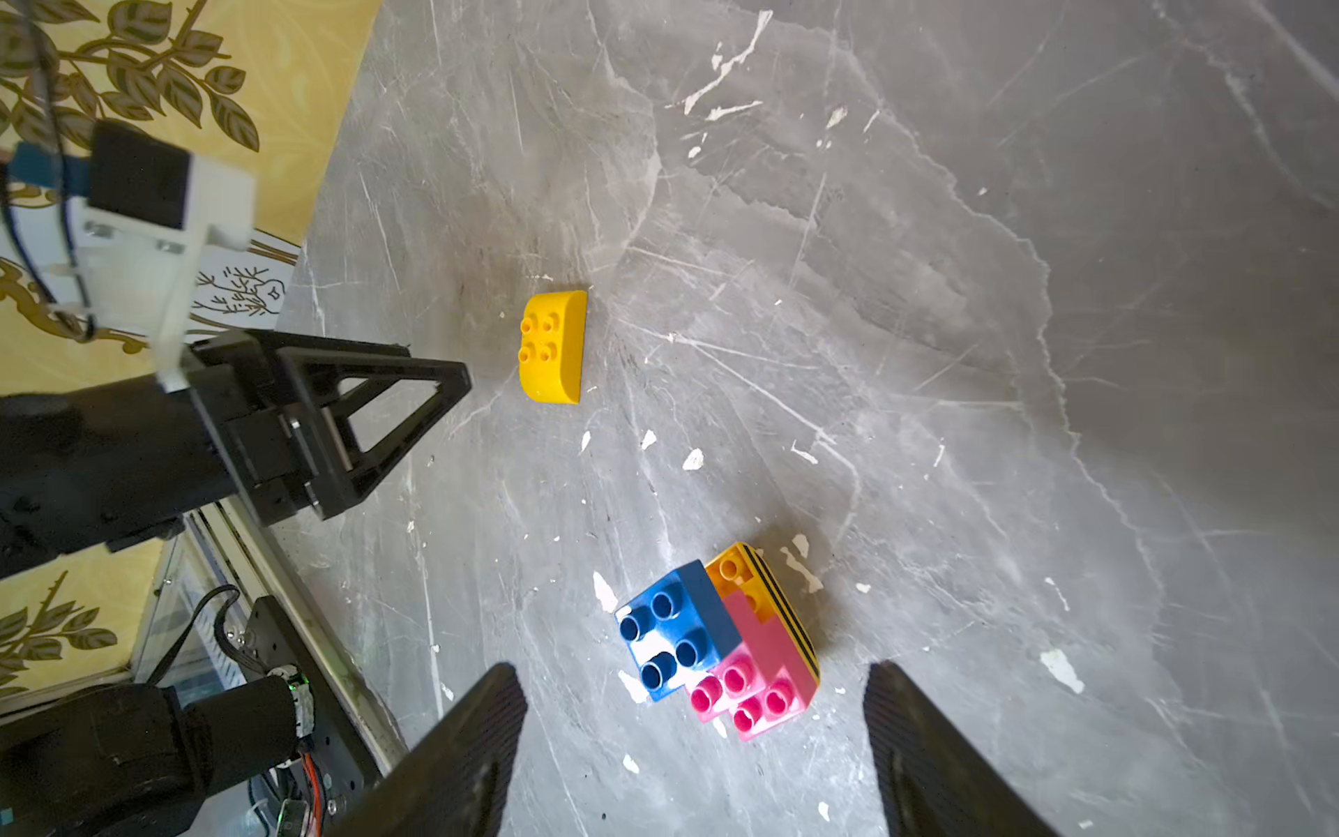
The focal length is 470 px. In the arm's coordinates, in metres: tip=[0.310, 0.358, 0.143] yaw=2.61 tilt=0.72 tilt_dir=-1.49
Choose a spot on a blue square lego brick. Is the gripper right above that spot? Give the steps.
Blue square lego brick: pixel (676, 629)
Going straight down, the gripper lands at: (821, 573)
Gap right in the picture ≈ -0.034 m
Gap up in the picture ≈ -0.008 m
Picture right, in the arm's axes = (cos(yaw), sin(yaw)) = (cos(2.61), sin(2.61)) = (-0.862, 0.507)
Picture up, in the arm's axes = (-sin(yaw), cos(yaw)) = (-0.507, -0.862)
Move = gap right × picture right + gap up × picture up = -0.034 × (-0.862, 0.507) + (-0.008) × (-0.507, -0.862) = (0.033, -0.010) m
New position = tip + move = (0.310, 0.358) + (0.033, -0.010) = (0.343, 0.348) m
Length of the move = √(0.033² + (-0.010)²) = 0.034 m
Lined up (within 0.02 m)? 0.034 ≥ 0.02, so no
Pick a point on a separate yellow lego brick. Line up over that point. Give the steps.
Separate yellow lego brick: pixel (555, 312)
Going straight down, the gripper lands at: (821, 573)
Gap right in the picture ≈ -0.141 m
Gap up in the picture ≈ 0.127 m
Picture right, in the arm's axes = (cos(yaw), sin(yaw)) = (cos(2.61), sin(2.61)) = (-0.862, 0.507)
Picture up, in the arm's axes = (-sin(yaw), cos(yaw)) = (-0.507, -0.862)
Move = gap right × picture right + gap up × picture up = -0.141 × (-0.862, 0.507) + 0.127 × (-0.507, -0.862) = (0.057, -0.181) m
New position = tip + move = (0.310, 0.358) + (0.057, -0.181) = (0.367, 0.177) m
Length of the move = √(0.057² + (-0.181)²) = 0.190 m
Lined up to begin with (within 0.02 m)? 0.190 ≥ 0.02, so no
